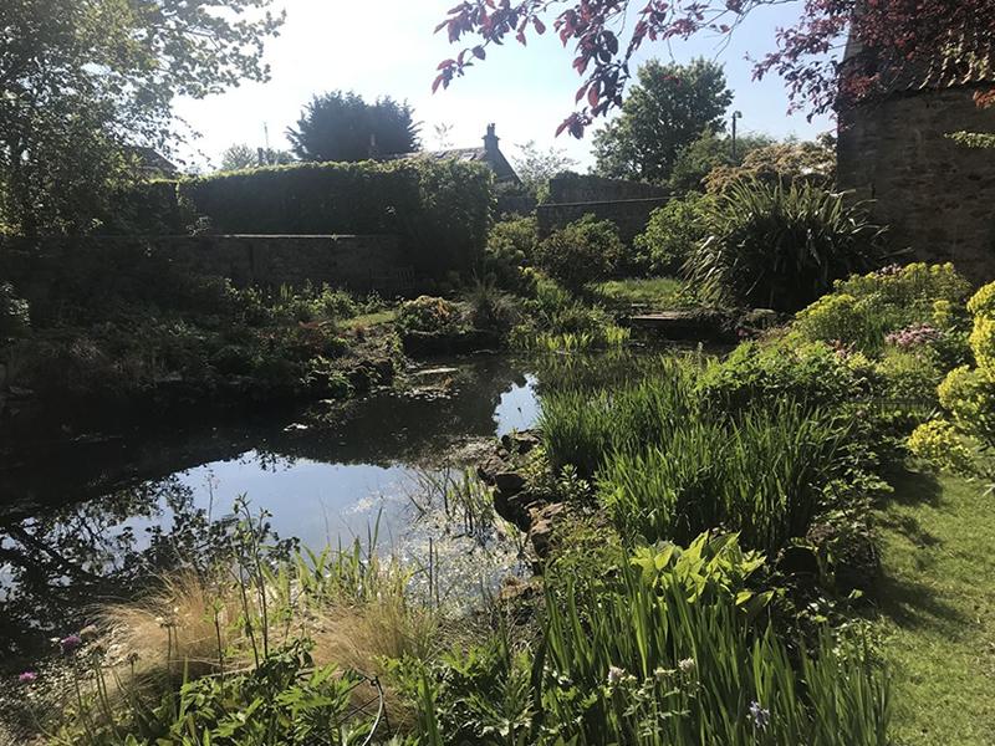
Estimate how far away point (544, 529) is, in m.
4.125
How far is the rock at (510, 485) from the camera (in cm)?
514.5
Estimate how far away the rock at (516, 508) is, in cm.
485.9
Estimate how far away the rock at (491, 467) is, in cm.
580.5
